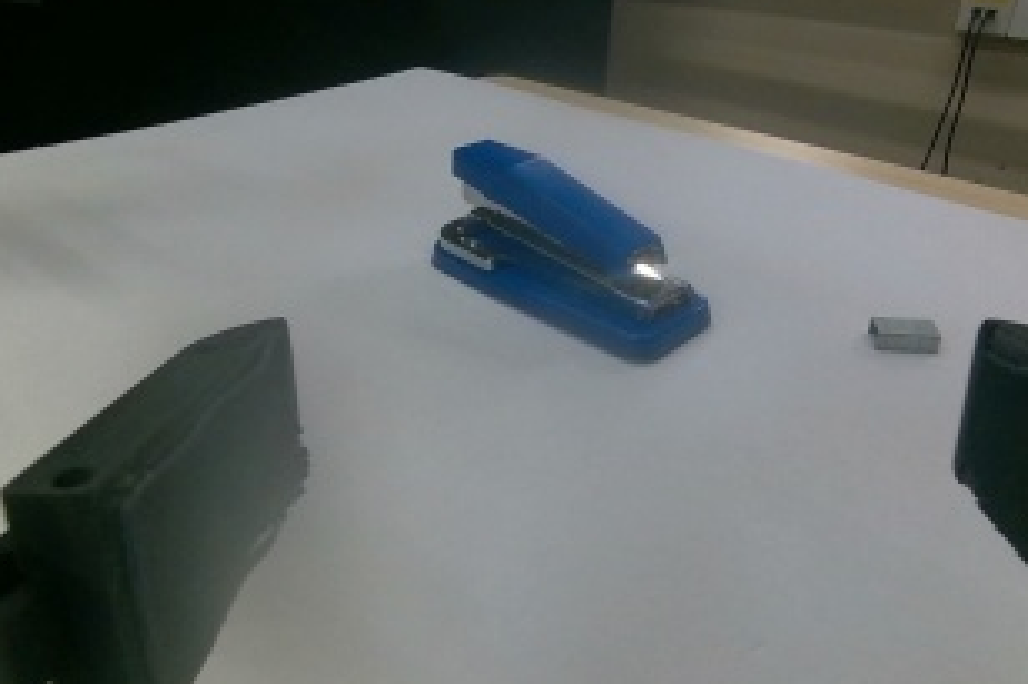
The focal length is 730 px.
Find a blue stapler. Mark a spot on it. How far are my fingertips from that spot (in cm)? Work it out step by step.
Where the fingertips would meet: pixel (617, 341), depth ~ 11.2 cm
Blue stapler: pixel (549, 248), depth ~ 30.8 cm
Forward = object depth - fingertip depth = 30.8 - 11.2 = 19.6 cm
Right of the fingertips ~ -1.3 cm
Down from the fingertips ~ -2.8 cm
Total distance = sqrt(forward**2 + right**2 + down**2) = sqrt(19.6**2 + (-1.3)**2 + (-2.8)**2) = 19.8 cm
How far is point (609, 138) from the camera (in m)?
0.52
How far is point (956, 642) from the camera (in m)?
0.17
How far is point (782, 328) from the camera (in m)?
0.30
